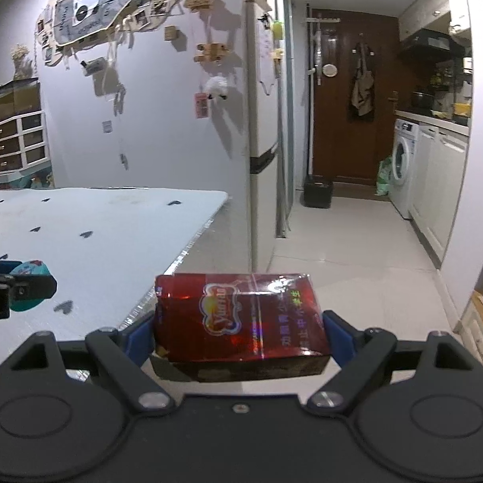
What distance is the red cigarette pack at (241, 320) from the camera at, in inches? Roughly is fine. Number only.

5

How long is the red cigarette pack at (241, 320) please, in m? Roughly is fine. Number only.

0.07

